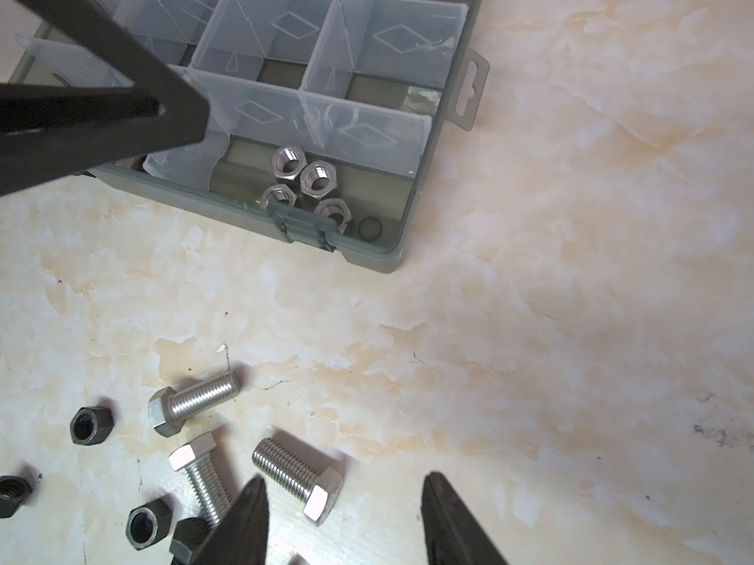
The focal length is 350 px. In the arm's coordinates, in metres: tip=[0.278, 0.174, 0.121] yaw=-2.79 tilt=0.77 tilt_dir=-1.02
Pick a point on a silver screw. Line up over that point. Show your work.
Silver screw: pixel (299, 481)
Spot straight below the gripper: (379, 446)
Error right in the picture ≈ -0.042 m
Error up in the picture ≈ -0.016 m
Picture right, in the arm's axes = (cos(yaw), sin(yaw)) = (cos(-2.79), sin(-2.79)) = (-0.939, -0.344)
Picture up, in the arm's axes = (-sin(yaw), cos(yaw)) = (0.344, -0.939)
Move = error right × picture right + error up × picture up = -0.042 × (-0.939, -0.344) + (-0.016) × (0.344, -0.939) = (0.034, 0.029) m
New position = tip + move = (0.278, 0.174) + (0.034, 0.029) = (0.312, 0.203) m
Distance to move = √(0.034² + 0.029²) = 0.045 m
Lined up before moving (within 0.02 m)? 0.045 ≥ 0.02, so no
